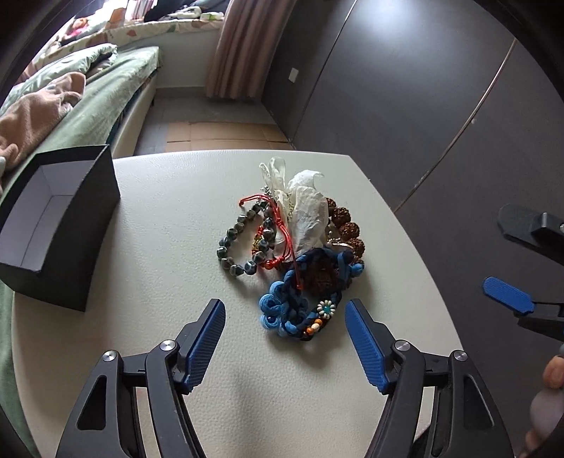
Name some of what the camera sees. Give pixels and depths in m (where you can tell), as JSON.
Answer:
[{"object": "bed", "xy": [88, 106]}, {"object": "open black box", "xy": [60, 218]}, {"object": "white table", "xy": [141, 247], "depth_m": 0.142}]

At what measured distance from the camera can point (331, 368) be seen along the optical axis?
13.5 centimetres

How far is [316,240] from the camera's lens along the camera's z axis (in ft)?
0.495

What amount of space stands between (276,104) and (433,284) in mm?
1421

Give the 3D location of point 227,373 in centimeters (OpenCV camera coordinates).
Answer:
(-3.5, 8.0, 11.5)

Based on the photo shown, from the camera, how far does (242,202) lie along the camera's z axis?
194 mm

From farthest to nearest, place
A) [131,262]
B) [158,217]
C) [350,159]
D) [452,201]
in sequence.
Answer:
[452,201] → [350,159] → [158,217] → [131,262]

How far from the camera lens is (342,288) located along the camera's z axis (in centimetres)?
15.8

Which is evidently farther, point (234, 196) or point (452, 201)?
point (452, 201)

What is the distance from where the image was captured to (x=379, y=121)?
592 millimetres

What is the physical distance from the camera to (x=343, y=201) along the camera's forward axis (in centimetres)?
24.2

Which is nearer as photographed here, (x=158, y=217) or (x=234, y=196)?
(x=158, y=217)

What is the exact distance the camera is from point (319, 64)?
2.548 feet

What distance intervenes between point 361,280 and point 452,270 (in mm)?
464

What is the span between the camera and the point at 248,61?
104.3 cm

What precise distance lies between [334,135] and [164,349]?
36.63 inches

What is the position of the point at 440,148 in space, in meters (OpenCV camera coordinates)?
(0.422, -0.261, 0.430)

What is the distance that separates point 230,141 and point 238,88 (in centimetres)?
58.3
